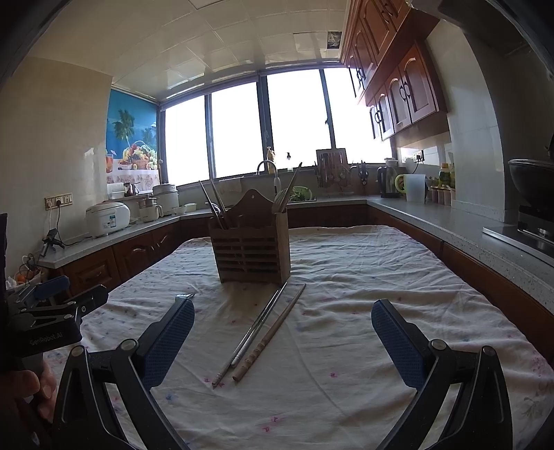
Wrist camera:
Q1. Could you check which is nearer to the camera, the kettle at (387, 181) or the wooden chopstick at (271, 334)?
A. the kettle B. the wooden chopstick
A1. B.

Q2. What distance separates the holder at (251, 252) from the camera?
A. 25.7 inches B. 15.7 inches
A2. B.

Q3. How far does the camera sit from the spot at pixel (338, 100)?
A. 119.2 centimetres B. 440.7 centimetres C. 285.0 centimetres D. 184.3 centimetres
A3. D.

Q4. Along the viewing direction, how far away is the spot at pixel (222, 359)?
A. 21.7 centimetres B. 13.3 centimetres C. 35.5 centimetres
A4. A.

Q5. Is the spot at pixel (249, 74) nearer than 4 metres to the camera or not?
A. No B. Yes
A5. B.

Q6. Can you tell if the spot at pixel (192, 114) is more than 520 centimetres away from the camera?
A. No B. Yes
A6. A.

